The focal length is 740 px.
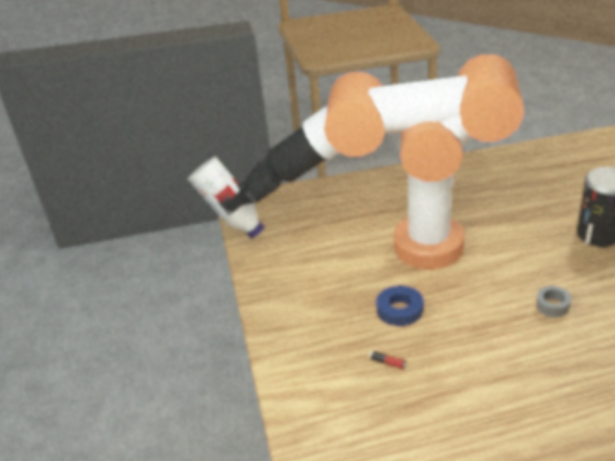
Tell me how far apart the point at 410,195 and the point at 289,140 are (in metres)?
0.197

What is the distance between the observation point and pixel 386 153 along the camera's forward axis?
2.686m

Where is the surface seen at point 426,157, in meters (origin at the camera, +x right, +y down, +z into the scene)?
(0.167, -0.103, 1.027)

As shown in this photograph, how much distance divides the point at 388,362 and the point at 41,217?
6.045ft

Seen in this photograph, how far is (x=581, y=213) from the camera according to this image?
114.1 cm

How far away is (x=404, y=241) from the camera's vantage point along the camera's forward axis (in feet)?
3.753

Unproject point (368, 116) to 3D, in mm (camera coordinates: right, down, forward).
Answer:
(85, -156, 1021)

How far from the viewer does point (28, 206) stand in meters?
2.587

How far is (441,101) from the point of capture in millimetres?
1001

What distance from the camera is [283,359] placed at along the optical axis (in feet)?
3.322

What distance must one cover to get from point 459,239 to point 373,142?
0.219 metres

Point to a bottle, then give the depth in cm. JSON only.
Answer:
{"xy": [223, 195], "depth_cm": 113.9}

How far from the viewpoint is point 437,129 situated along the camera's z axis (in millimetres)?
999

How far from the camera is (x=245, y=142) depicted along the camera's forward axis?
2288 millimetres
